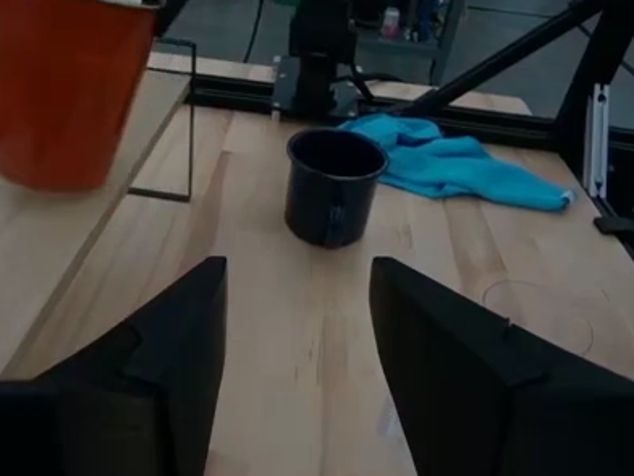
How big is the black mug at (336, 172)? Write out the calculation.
True span ≈ 12.5 cm
Endpoints: (333, 247), (339, 130)
Span in pixels = √((339 - 333)² + (247 - 130)²) = 117 px
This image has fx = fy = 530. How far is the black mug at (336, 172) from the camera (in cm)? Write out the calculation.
Distance = focal length × true span / span in pixels = 530 × 12.5 / 117 = 56.6 cm
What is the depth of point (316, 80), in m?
0.752
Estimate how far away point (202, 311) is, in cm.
7.8
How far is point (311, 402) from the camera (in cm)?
39.9
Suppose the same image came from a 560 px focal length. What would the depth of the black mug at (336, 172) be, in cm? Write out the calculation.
Distance = focal length × true span / span in pixels = 560 × 12.5 / 117 = 59.8 cm
